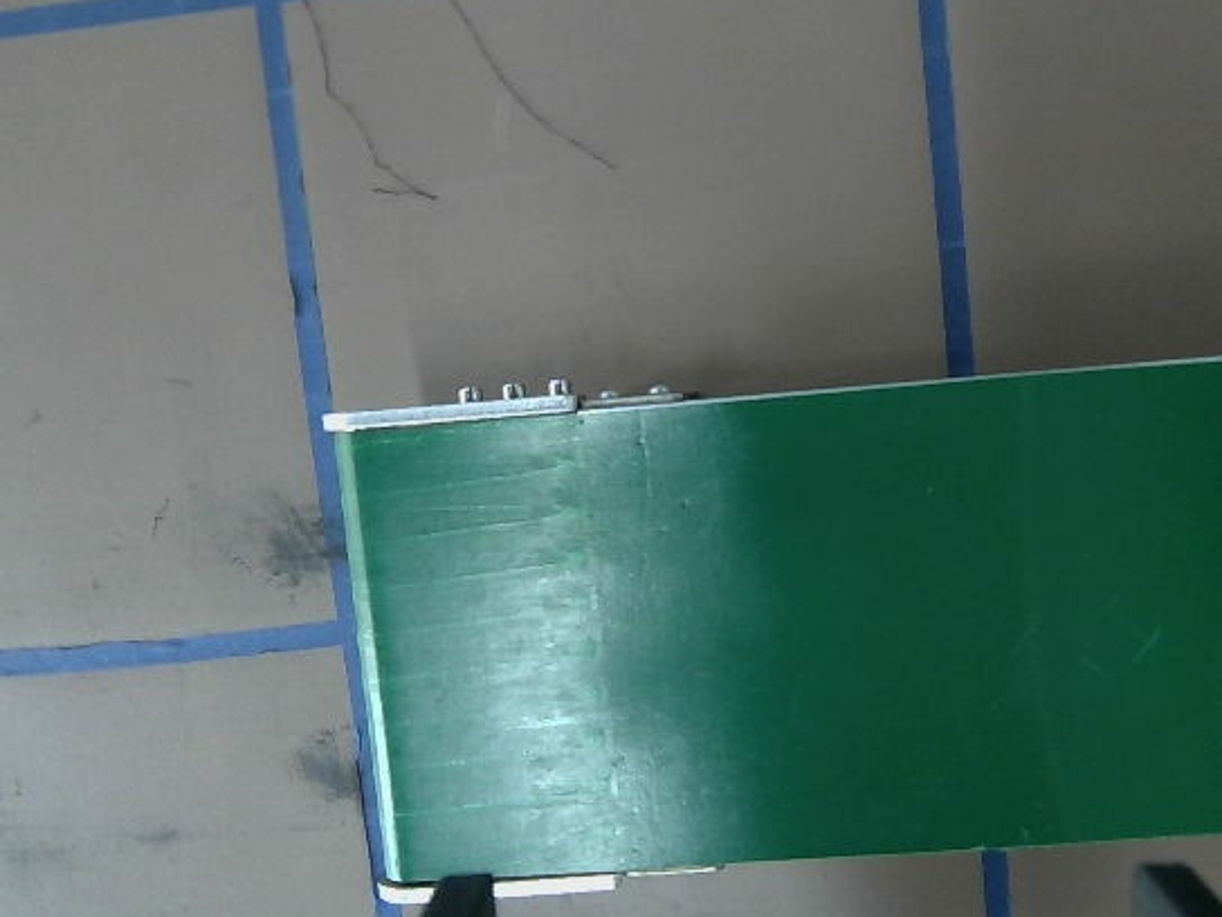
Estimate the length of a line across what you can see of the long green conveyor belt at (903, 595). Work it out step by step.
Actual span ≈ 14.8 cm
Opposite edges: (886, 386), (924, 850)
Span in the image = √((924 - 886)² + (850 - 386)²) = 466 px
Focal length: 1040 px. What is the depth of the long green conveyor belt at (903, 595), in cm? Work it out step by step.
Depth = focal length · actual span / span in the image = 1040 · 14.8 / 466 = 33.0 cm
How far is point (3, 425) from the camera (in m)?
0.401
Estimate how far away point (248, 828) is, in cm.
41.4
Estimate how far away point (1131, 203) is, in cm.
37.7
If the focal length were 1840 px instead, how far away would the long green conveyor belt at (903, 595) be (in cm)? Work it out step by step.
Depth = focal length · actual span / span in the image = 1840 · 14.8 / 466 = 58.4 cm
